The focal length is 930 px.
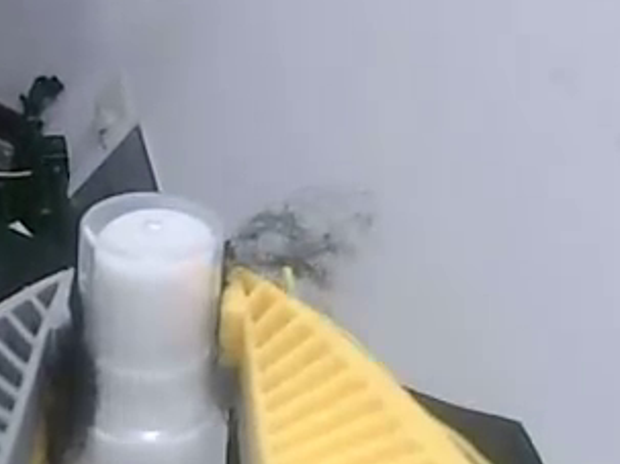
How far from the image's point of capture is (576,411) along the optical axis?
83.4cm

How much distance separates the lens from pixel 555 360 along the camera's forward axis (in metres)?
0.86

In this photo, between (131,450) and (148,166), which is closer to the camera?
(131,450)

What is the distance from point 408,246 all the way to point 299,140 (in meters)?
0.22

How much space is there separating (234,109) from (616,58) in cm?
53.6

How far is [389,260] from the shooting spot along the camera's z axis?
100.5cm

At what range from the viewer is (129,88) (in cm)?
144.3

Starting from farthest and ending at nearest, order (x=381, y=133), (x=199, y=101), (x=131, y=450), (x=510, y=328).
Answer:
1. (x=199, y=101)
2. (x=381, y=133)
3. (x=510, y=328)
4. (x=131, y=450)

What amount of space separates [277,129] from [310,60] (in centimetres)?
9.7

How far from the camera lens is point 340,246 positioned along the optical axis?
3.476 feet

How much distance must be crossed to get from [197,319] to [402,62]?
94.8 centimetres

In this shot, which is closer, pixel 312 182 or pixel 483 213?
pixel 483 213

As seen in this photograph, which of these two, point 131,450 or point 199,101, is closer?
point 131,450

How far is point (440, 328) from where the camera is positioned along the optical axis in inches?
37.23

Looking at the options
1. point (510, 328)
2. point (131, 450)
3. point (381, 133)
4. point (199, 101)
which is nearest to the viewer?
point (131, 450)

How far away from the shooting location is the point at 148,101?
1.40m

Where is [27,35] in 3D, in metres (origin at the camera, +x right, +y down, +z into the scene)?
(-0.533, -0.369, 1.694)

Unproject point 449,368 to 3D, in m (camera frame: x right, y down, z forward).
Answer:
(0.130, 0.128, 0.929)

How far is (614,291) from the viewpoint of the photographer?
0.83 metres

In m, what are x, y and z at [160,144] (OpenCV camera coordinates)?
(-0.220, -0.128, 1.359)

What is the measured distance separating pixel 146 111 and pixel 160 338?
4.325 feet

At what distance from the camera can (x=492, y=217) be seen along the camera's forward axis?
92.6 centimetres

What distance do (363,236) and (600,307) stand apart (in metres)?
0.28
